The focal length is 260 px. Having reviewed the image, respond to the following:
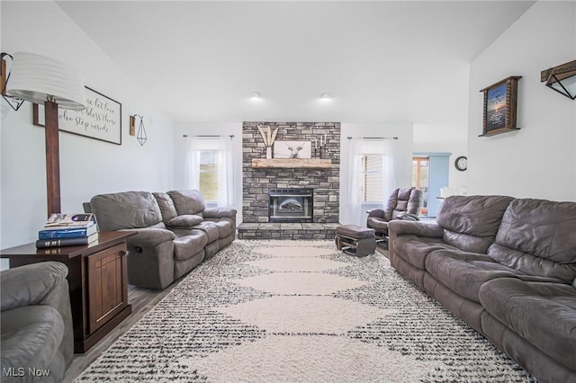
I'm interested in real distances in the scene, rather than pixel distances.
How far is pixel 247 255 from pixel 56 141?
2511 mm

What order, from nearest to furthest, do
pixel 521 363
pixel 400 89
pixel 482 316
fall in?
1. pixel 521 363
2. pixel 482 316
3. pixel 400 89

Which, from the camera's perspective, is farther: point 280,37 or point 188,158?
point 188,158

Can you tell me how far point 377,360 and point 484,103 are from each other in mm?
3039

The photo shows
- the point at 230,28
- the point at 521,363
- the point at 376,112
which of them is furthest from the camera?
the point at 376,112

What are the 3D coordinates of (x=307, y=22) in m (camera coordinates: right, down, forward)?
(0.21, -1.87, 2.89)

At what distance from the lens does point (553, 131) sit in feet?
7.36

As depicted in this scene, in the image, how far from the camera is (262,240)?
473 cm

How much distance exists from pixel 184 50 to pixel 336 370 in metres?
3.74

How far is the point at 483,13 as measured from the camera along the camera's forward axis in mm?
2646

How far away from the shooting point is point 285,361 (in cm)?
152

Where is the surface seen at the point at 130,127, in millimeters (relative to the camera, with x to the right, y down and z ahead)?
(-2334, -951, 3857)

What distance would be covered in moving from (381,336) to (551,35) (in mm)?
2899

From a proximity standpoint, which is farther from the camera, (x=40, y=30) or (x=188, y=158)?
(x=188, y=158)

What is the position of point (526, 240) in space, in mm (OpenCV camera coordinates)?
(1879, 386, 2053)

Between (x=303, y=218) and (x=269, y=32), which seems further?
(x=303, y=218)

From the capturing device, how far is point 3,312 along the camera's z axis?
43.5 inches

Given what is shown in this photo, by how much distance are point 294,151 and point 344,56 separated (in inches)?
92.2

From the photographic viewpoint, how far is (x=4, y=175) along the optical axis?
202 cm

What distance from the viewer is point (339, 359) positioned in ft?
5.07

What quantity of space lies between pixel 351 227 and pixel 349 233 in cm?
22

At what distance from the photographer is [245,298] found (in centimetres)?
234

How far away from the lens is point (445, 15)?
2.72 m
